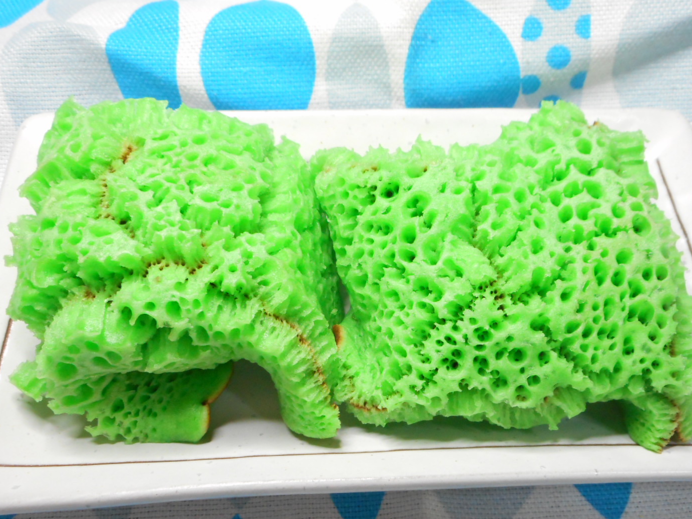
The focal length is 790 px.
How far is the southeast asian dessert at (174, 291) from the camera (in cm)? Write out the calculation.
Edges: (160, 101), (160, 442)
Physical span ≈ 9.4 cm
Apparent span = 442 - 101 = 341 px
Distance = focal length * physical span / apparent span = 790 * 9.4 / 341 = 21.8 cm
